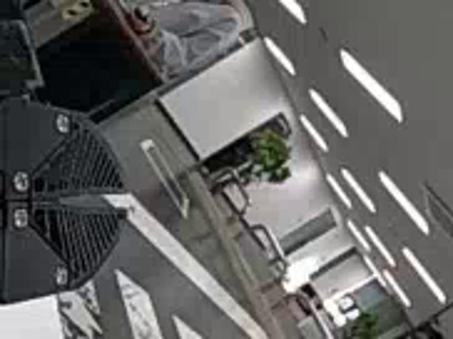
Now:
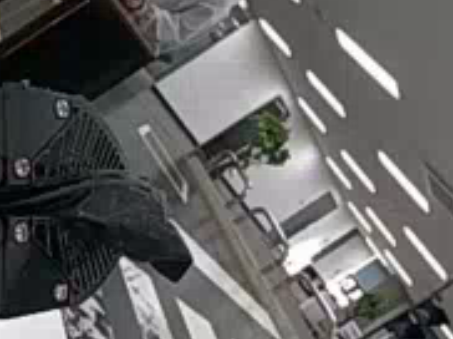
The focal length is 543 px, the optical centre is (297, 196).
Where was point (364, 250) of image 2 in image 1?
[363, 269]
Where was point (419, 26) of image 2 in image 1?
[423, 51]
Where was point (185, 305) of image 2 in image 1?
[182, 324]
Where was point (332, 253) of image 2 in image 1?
[330, 271]
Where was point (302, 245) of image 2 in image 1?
[300, 263]
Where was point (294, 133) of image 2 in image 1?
[296, 150]
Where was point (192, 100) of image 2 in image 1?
[195, 116]
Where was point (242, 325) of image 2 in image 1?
out of view
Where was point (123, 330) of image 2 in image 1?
out of view
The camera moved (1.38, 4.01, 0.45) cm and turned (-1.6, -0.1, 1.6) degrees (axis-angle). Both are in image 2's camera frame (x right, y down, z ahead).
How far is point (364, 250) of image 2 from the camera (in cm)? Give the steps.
Same point in image 1: (363, 269)
Lens distortion: small
Corrected for the turn = (363, 269) rotated by (1.6, 0.1, -1.6) degrees = (366, 252)
Shift in x = 366 − 364 = 2 px, too small to triangulate
Depth by eye ≈ 865.5 cm
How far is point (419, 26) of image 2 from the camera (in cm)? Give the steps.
Same point in image 1: (423, 51)
Lens distortion: small
Corrected for the turn = (423, 51) rotated by (1.6, 0.1, -1.6) degrees = (421, 31)
Shift in y = 31 − 26 = 5 px, too small to triangulate
Depth by eye ≈ 435.6 cm
